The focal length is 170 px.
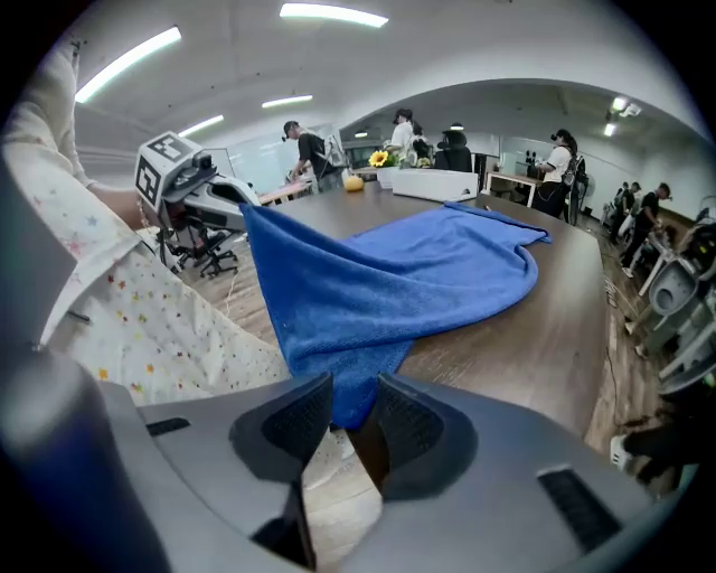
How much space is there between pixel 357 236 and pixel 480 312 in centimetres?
23.7

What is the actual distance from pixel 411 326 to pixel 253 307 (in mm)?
1591

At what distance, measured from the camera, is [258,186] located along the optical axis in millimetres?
3679

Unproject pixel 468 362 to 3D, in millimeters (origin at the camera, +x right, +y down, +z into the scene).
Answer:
(83, 53, 108)

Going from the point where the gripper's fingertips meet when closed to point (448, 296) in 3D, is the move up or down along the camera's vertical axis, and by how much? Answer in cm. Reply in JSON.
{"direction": "up", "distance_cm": 4.8}

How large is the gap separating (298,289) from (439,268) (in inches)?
6.58

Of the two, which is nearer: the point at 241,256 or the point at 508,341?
the point at 508,341

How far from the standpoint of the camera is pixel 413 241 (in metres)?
0.261

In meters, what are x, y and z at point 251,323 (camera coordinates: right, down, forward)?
(-0.859, 0.266, 1.224)

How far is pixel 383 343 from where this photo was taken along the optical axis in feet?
0.441

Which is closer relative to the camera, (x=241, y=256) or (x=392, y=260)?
(x=392, y=260)

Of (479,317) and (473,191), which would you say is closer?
(479,317)

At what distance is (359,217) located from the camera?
1.330 ft

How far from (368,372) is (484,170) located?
3167 millimetres

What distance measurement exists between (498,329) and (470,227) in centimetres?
23.1

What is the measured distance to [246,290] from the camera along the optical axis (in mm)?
1597

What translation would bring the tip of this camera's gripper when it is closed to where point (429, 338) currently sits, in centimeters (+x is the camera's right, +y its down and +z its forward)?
(6.6, -1.4, 2.3)

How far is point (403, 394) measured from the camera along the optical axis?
0.260 feet

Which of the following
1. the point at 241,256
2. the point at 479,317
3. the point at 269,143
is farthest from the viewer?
the point at 269,143

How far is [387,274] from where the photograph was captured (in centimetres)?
17.2

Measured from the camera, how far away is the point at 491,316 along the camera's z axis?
134mm

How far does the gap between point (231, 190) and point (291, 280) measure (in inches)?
7.25

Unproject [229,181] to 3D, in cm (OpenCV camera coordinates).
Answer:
(-18.3, -15.7, 18.4)

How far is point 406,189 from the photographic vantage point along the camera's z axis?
53.5 cm

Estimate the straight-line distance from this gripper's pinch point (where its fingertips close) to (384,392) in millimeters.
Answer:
28

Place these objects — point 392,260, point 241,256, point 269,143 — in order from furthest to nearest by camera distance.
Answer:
point 269,143, point 241,256, point 392,260

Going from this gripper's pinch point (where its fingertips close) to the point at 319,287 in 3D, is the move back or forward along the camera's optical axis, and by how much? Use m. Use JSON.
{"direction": "forward", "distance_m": 0.051}
